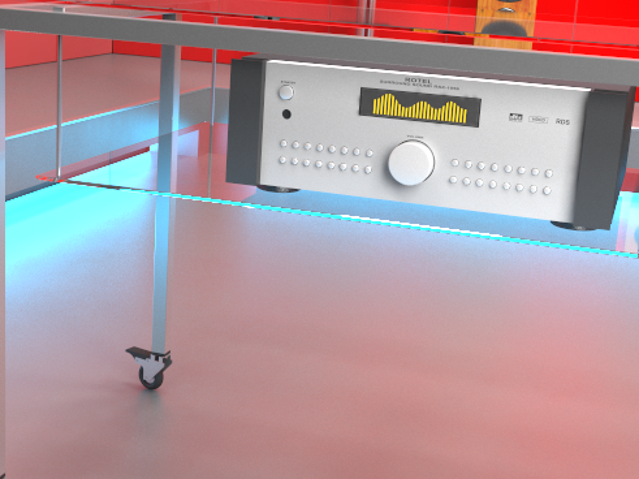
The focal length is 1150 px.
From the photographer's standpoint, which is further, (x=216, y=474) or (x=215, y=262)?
(x=215, y=262)

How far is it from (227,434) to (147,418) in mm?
140

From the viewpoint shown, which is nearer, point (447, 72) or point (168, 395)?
point (447, 72)

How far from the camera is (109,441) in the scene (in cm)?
179

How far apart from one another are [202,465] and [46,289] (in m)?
0.93

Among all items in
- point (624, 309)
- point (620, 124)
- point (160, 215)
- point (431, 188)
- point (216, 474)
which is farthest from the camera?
point (624, 309)

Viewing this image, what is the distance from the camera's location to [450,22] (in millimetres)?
1320

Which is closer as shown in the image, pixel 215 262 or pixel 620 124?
pixel 620 124

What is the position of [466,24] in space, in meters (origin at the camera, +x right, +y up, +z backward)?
(0.17, 0.24, -1.31)

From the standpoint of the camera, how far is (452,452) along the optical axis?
184 centimetres

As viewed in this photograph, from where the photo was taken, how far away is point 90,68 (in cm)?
453

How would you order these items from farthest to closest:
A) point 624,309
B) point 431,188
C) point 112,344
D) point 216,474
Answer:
point 624,309, point 112,344, point 216,474, point 431,188

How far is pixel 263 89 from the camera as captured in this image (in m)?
1.30

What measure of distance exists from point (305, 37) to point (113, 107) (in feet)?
7.87

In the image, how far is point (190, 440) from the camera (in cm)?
182

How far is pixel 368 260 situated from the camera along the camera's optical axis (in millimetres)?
2936

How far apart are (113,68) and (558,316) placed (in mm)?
2557

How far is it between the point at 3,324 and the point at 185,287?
117 cm

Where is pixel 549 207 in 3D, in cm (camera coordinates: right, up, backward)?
(25, 3, -124)

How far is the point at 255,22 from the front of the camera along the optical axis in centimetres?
492

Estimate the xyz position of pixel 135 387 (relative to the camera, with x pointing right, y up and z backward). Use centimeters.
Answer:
(-32, -26, -202)

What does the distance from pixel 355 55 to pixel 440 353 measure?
3.84 ft

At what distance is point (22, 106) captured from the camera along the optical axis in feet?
11.3
